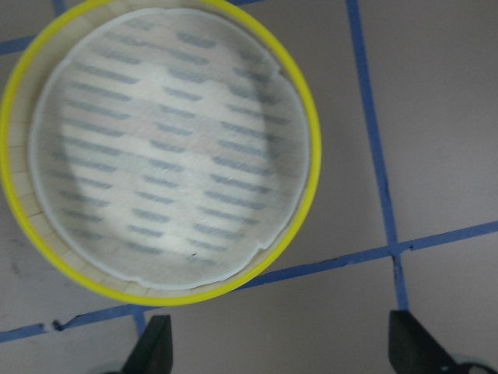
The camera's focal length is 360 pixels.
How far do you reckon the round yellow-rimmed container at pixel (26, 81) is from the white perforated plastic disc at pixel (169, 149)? My estimate is 0.108 meters.
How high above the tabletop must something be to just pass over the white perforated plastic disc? It reaches 0.032 meters.
